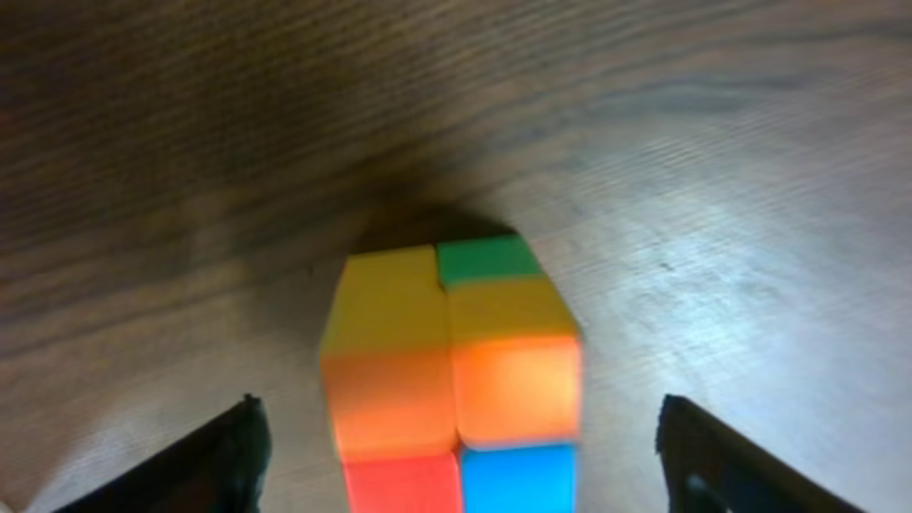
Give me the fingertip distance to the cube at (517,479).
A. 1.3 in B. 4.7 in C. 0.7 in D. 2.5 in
C
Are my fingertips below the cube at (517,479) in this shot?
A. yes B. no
B
